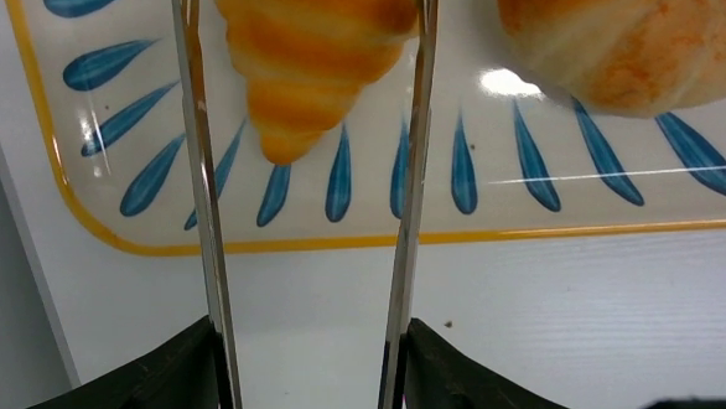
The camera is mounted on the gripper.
Sweeping a sheet leftward across the whole view, which ends up covered last: the ridged croissant seen at [304, 70] or the round bun seen at [627, 36]?
(A) the round bun
(B) the ridged croissant
-> (B)
If the round bun seen at [627, 36] were pushed sideways toward the image's nearest edge, would it go right or left?
(A) right
(B) left
-> (A)
